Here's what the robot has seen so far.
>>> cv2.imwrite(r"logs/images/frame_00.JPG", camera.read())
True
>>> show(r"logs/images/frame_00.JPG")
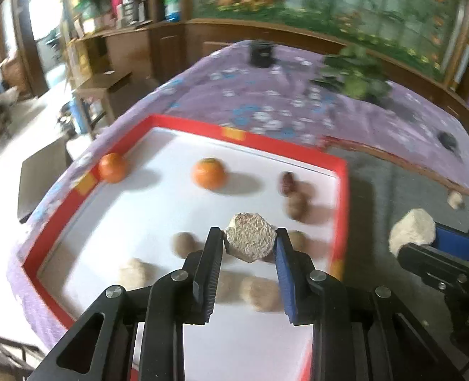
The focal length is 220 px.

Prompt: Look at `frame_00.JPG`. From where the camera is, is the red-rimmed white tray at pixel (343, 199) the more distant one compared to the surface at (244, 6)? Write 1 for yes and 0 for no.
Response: 0

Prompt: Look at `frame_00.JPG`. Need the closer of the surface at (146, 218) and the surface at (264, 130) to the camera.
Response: The surface at (146, 218).

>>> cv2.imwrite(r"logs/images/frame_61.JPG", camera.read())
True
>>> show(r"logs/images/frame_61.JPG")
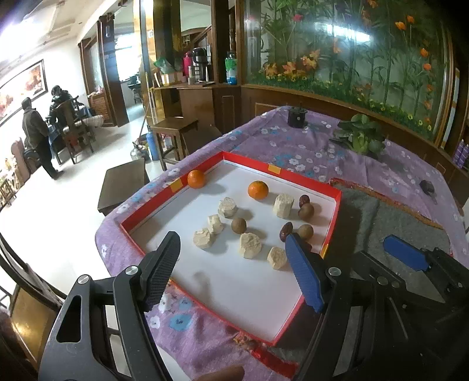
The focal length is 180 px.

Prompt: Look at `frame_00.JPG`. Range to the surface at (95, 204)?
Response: 21.0 centimeters.

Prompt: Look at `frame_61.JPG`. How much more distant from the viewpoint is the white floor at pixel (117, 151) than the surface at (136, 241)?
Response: 186.4 centimeters.

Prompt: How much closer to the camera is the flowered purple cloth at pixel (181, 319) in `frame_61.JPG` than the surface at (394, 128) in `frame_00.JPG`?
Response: 18.1 centimeters.

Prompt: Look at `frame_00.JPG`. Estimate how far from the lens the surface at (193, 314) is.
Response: 6.8 centimeters.

